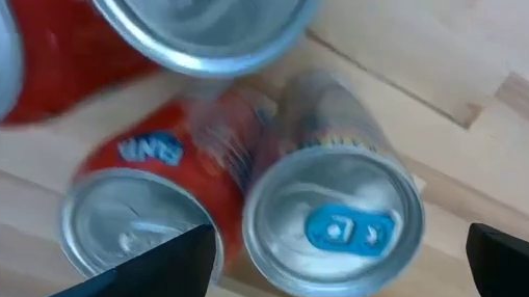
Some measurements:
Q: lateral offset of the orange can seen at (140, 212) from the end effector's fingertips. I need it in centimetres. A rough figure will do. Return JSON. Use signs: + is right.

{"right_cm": -6}

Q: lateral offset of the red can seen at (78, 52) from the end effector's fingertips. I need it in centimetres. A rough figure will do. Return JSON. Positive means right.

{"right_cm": -8}

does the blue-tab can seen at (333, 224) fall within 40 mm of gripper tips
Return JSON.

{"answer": true}

